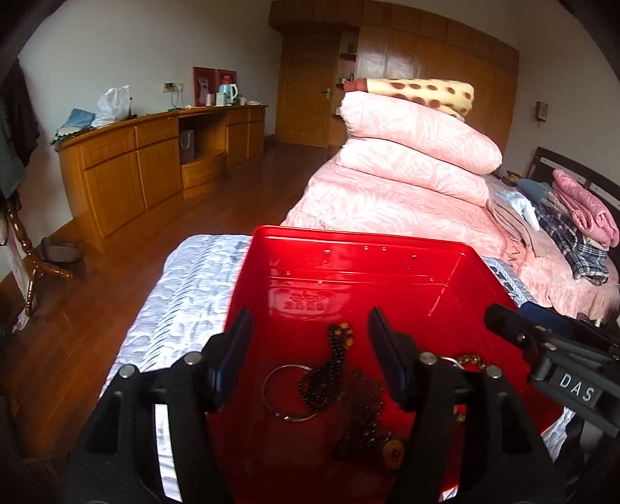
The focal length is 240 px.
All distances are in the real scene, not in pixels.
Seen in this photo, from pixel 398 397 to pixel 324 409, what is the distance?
0.107 meters

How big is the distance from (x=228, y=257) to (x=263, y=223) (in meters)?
1.186

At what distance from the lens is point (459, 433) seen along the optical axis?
125 mm

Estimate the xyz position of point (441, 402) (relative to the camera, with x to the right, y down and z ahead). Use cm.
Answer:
(3.8, 4.3, 5.2)

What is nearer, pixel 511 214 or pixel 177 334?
pixel 177 334

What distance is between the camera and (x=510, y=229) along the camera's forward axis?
64.5 centimetres

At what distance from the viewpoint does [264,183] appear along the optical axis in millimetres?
1987

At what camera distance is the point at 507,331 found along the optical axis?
0.102 metres

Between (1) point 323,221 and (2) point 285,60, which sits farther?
(2) point 285,60

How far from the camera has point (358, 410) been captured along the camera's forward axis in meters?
0.147

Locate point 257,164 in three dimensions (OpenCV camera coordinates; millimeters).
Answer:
(-597, -989, 2462)

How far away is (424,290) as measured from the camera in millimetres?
273

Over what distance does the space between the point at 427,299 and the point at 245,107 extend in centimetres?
244.4

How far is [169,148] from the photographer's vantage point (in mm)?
1297

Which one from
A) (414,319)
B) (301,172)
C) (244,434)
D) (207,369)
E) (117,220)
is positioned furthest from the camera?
(301,172)

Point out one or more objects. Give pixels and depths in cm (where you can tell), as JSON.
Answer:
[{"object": "wooden cabinet", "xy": [155, 155], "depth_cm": 119.4}, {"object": "silver quilted cloth", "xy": [186, 302], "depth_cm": 22.0}, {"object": "red tin box", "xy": [388, 271], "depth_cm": 26.5}, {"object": "silver bangle", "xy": [289, 392]}]

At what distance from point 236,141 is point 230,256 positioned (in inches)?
85.65

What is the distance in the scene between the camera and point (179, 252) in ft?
0.972
